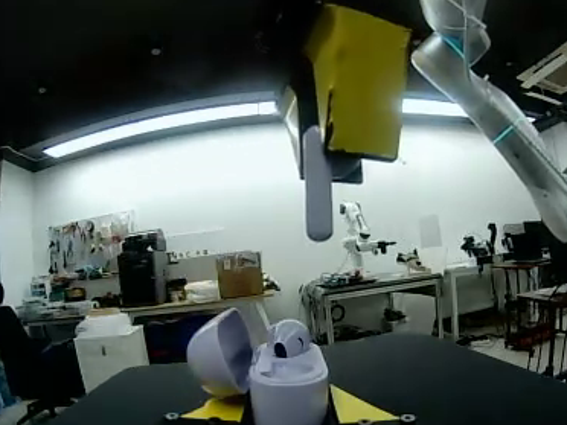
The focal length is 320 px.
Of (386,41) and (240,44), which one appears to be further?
(240,44)

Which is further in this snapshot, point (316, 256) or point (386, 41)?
point (316, 256)

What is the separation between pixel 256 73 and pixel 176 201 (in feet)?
5.049

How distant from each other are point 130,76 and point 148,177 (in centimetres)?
112.2

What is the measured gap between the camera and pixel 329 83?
0.073 meters

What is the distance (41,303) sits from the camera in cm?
245.8

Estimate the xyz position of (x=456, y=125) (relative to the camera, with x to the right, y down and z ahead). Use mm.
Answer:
(2069, -1143, 3441)

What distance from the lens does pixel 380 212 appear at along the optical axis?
3.143m

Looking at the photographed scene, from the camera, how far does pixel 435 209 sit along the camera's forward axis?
3167 mm

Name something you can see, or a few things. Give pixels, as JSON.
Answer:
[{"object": "case", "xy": [296, 375]}]

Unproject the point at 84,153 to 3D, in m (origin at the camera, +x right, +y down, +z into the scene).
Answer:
(-2.349, -0.804, 3.279)

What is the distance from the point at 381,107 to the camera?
0.244 ft

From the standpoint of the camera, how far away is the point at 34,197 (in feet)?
10.392

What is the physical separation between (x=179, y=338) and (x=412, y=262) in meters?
2.045

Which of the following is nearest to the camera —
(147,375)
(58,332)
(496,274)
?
(147,375)

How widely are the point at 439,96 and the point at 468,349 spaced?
3.240m

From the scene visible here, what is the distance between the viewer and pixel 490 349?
217.3 cm

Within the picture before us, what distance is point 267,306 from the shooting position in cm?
289.1
